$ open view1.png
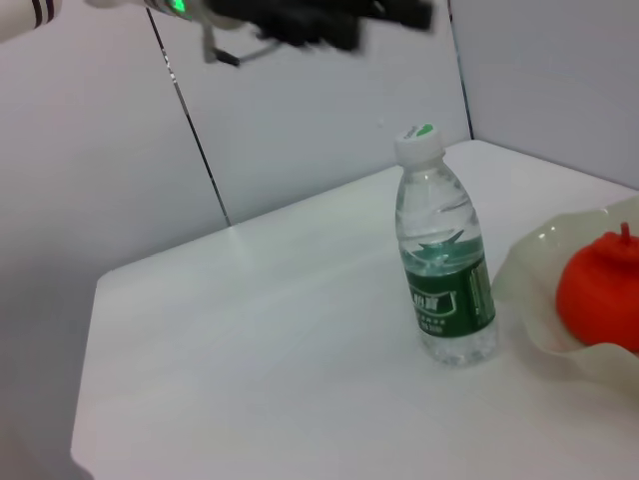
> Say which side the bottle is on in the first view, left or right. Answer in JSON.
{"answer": "right"}
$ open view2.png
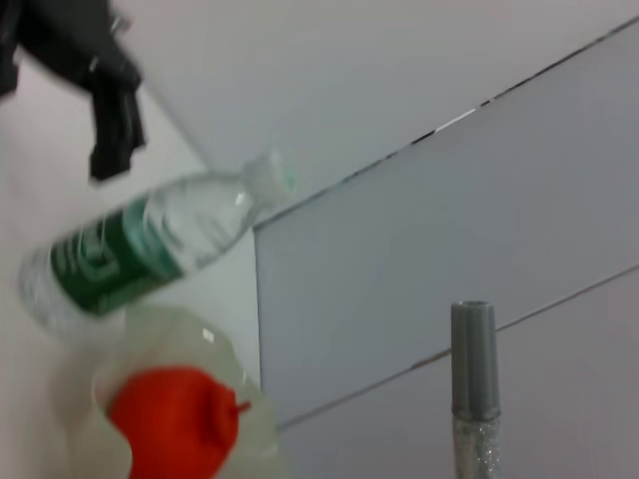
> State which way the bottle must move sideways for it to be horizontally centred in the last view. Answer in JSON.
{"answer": "right"}
